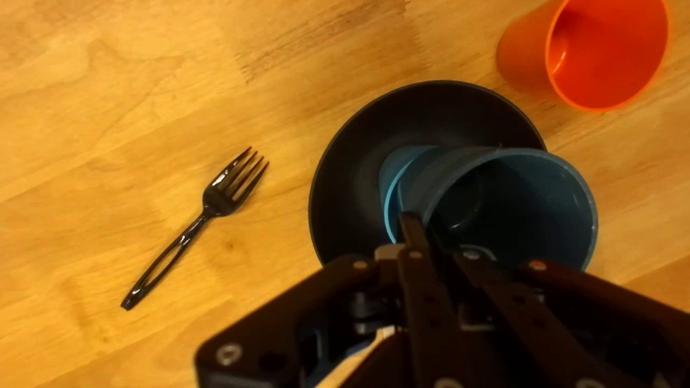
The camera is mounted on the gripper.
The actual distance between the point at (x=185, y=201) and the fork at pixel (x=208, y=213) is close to 1.0 inches.
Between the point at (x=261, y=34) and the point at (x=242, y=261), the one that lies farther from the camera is the point at (x=242, y=261).
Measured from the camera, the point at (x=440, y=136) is 12.2 inches away.
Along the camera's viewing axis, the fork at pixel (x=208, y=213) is 12.3 inches out.
